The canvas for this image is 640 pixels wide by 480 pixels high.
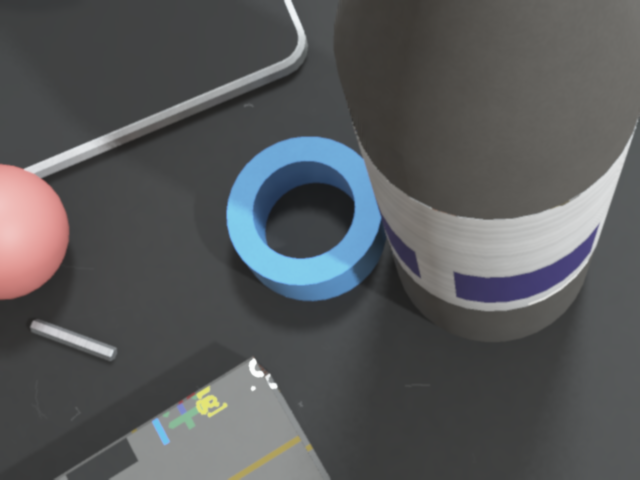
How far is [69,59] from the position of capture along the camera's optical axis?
0.354 m

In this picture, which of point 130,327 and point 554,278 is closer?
point 554,278

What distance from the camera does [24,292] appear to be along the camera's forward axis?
0.319m

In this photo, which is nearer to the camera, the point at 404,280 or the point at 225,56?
the point at 404,280

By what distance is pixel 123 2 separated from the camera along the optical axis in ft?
1.175

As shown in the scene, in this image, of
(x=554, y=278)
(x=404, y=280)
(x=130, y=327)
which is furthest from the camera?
(x=130, y=327)

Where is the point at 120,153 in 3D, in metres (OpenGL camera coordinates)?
(-0.068, 0.030, -0.349)

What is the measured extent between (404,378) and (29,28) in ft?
0.595

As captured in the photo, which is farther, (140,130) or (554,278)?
(140,130)

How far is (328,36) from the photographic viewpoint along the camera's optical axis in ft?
1.151

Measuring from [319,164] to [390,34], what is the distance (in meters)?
0.153

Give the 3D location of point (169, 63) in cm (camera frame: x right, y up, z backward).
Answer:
(-5.1, 6.0, -34.8)

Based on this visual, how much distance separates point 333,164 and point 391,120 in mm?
136

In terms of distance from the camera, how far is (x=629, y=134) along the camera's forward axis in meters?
0.196

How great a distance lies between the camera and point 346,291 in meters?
0.322

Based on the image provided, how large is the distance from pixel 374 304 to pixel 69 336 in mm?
99

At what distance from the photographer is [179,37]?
0.350m

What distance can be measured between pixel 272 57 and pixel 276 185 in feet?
0.153

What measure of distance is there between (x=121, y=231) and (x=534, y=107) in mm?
202

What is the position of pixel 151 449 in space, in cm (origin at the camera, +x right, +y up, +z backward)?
(-4.9, -6.1, -29.4)

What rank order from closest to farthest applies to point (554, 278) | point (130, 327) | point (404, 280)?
point (554, 278) < point (404, 280) < point (130, 327)

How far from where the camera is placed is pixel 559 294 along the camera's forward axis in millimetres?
276

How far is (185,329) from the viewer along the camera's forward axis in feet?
1.070
